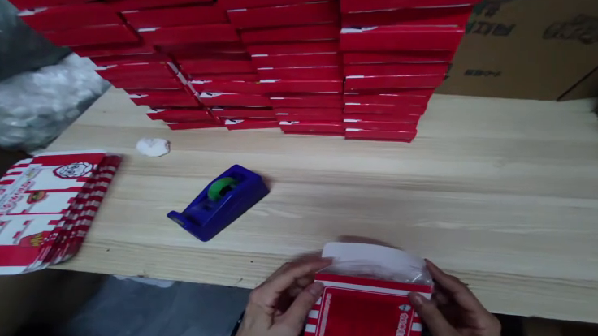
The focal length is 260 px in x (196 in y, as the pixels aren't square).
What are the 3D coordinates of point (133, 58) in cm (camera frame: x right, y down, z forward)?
(-25.2, -22.0, 43.6)

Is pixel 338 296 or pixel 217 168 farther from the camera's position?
pixel 217 168

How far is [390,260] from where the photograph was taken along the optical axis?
282 mm

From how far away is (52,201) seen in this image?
16.58 inches

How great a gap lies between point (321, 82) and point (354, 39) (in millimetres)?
109

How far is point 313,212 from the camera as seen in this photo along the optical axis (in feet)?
1.351

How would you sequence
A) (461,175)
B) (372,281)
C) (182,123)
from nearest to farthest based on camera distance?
(372,281) → (461,175) → (182,123)

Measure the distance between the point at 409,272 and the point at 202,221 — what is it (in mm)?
291

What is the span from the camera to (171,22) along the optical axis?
0.357 meters

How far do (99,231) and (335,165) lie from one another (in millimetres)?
433

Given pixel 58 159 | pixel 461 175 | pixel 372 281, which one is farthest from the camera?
pixel 58 159

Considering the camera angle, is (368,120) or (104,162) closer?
(368,120)

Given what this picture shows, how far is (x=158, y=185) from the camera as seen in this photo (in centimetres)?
49.9

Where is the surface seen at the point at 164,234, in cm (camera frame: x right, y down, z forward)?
(-22.3, 14.7, 42.4)

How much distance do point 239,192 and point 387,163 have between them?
0.277 m

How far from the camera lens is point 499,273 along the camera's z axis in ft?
1.028

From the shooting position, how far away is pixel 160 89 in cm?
48.9

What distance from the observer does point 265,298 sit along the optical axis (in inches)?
9.76

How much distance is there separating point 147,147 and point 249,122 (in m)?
0.215

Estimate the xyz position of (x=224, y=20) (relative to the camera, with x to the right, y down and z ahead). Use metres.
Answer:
(-0.089, -0.232, 0.342)

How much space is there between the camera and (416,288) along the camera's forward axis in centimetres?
25.8

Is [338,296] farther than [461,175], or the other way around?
[461,175]

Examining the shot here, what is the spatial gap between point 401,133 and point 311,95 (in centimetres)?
18.5
